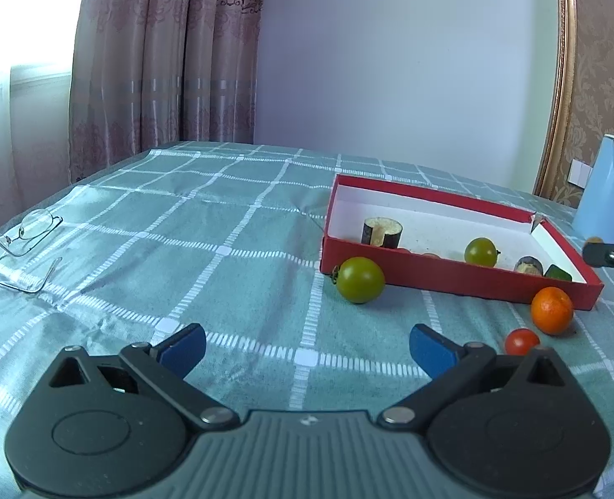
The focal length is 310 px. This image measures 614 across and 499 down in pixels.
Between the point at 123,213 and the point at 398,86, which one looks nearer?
the point at 123,213

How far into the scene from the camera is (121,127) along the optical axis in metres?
0.76

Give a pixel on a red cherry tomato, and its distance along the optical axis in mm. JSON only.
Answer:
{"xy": [521, 341], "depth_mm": 172}

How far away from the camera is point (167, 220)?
311 millimetres

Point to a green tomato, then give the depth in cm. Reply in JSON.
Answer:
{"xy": [360, 280], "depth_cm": 21.4}

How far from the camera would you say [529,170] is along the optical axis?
956 millimetres

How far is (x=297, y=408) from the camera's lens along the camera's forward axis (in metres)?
0.14

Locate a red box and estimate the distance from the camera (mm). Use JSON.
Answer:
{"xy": [455, 274], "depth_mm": 234}

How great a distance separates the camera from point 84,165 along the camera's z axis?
25.91 inches

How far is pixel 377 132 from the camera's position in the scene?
1154 mm

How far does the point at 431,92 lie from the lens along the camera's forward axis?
3.308ft

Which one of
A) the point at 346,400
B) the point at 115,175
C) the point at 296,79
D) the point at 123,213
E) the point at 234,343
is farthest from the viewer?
the point at 296,79

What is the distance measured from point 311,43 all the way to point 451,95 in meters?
0.60

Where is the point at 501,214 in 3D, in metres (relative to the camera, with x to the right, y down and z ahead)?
(0.283, -0.052, 0.387)

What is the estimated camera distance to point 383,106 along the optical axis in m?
1.10

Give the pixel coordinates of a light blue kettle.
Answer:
(609,191)

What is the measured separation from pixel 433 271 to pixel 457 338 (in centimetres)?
6.0

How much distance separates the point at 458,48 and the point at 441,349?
4.053ft

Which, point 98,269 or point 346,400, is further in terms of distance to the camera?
point 98,269

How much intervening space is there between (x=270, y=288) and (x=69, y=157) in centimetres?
72.3

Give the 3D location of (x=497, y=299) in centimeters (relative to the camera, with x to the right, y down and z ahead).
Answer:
(17.3, 4.6, 24.2)
